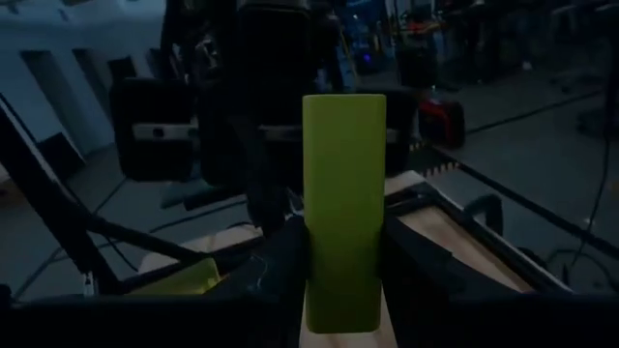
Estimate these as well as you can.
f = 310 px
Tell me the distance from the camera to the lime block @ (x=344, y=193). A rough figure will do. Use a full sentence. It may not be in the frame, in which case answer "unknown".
The photo places the lime block @ (x=344, y=193) at a depth of 95 mm.
